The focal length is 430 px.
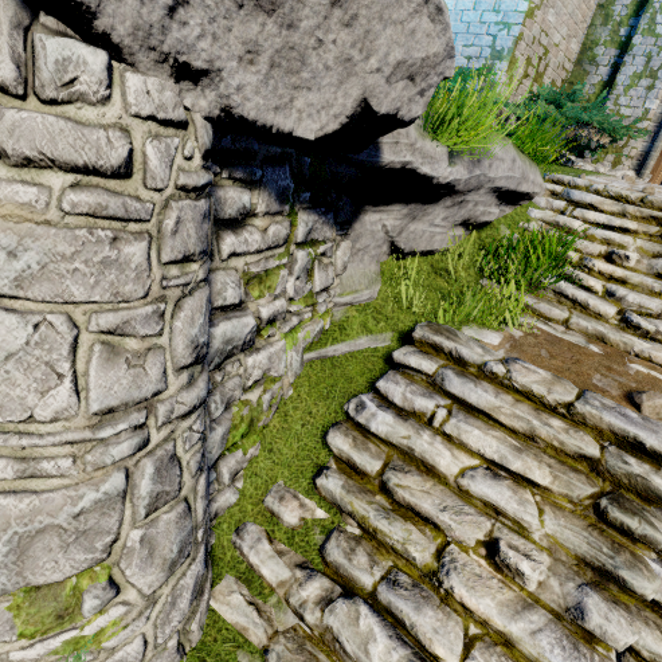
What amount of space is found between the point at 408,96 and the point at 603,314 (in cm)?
384

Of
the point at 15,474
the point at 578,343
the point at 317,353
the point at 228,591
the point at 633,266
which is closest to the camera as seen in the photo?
the point at 15,474

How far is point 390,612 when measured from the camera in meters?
2.88

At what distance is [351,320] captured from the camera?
15.8 feet

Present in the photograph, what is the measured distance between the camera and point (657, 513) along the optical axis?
309 centimetres

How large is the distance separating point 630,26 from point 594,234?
6.50m

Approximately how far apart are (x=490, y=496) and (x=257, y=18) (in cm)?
344

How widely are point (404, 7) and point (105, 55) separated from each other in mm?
1622

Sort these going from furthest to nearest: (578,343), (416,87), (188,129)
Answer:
(578,343) > (416,87) > (188,129)

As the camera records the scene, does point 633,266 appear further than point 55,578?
Yes

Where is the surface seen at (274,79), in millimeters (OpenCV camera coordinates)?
(-301, -1369, 2413)

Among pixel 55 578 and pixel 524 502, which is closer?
pixel 55 578

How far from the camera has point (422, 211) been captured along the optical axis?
200 inches

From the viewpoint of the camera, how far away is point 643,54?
29.0 feet

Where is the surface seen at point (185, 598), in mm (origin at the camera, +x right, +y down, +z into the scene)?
(-896, 1668, 2671)

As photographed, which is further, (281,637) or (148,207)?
(281,637)

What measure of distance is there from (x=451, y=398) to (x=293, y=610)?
88.0 inches

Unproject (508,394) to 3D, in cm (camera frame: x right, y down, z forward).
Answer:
(167, 60, 394)

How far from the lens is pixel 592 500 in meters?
3.18

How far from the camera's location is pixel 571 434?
350 centimetres

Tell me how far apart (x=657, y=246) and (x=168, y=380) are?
255 inches

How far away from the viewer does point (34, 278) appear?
6.01ft

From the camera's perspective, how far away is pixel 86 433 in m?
2.02
